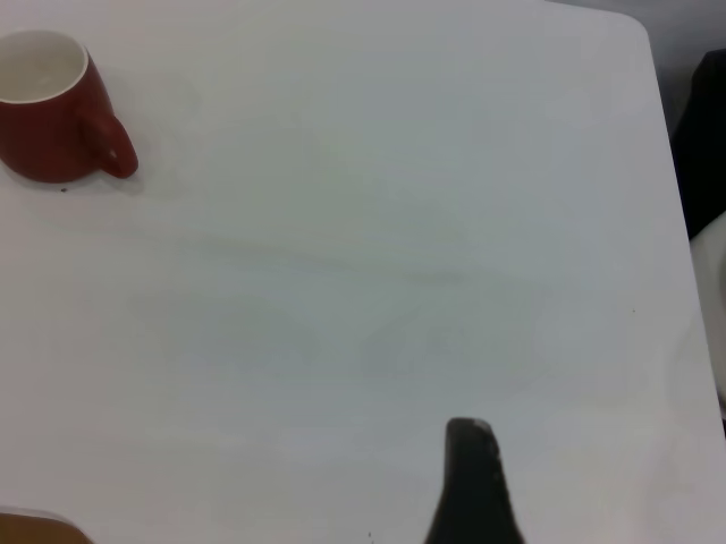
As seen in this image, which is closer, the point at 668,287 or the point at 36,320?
the point at 36,320

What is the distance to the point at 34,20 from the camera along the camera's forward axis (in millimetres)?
659

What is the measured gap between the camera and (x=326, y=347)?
0.507 m

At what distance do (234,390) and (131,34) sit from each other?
0.379 meters

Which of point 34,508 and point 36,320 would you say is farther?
point 36,320

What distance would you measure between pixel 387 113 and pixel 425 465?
0.325 meters

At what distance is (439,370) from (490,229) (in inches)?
5.48

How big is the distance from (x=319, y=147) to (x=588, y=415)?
311mm

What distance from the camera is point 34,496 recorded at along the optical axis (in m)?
0.436

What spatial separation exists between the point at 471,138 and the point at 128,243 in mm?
311

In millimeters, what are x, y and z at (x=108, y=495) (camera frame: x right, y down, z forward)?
(-157, 138, 440)

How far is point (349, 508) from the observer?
44.9 cm

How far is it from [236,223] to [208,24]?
0.241 metres

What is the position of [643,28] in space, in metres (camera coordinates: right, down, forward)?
(0.300, -0.261, 0.729)

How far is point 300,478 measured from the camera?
0.456m

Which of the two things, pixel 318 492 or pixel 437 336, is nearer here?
pixel 318 492

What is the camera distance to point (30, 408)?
1.527ft

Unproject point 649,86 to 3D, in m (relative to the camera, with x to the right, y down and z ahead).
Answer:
(0.287, -0.188, 0.683)

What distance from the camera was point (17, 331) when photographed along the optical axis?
0.494 meters

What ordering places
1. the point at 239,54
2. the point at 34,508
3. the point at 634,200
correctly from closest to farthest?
the point at 34,508 → the point at 634,200 → the point at 239,54

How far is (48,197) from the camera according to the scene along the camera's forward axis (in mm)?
556

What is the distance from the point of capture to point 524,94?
664 millimetres

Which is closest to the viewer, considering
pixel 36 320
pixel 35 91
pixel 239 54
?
pixel 36 320
